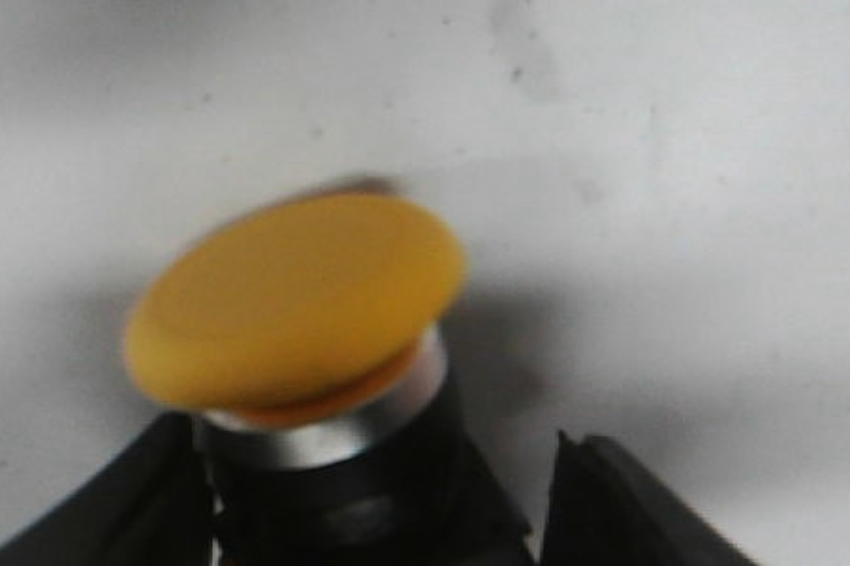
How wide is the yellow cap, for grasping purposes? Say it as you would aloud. four centimetres
